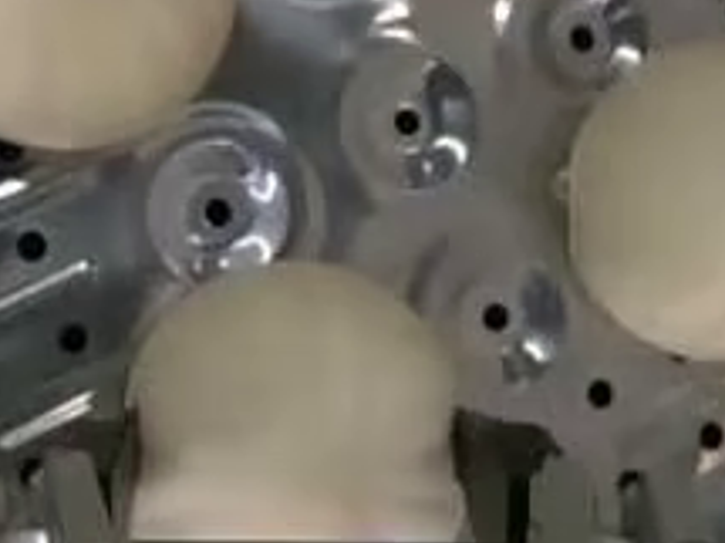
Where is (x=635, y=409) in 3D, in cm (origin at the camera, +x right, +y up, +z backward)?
(6.6, -3.3, -28.2)

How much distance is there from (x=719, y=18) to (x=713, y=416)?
3.95 inches

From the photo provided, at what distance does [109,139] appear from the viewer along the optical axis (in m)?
0.23

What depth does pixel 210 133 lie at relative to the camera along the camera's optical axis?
0.829 ft

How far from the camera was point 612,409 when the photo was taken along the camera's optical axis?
0.28 m

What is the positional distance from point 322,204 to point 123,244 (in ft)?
0.16

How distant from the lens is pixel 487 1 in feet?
0.89

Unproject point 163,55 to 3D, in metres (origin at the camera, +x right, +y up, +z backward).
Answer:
(-0.040, 0.043, -0.217)

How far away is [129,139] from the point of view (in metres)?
0.25

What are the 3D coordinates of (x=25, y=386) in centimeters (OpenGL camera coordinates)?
(-7.5, -2.5, -24.1)

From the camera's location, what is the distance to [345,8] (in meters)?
0.26

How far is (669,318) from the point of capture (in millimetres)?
257

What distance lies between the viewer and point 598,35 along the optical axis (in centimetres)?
28.0

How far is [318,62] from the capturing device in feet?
0.85
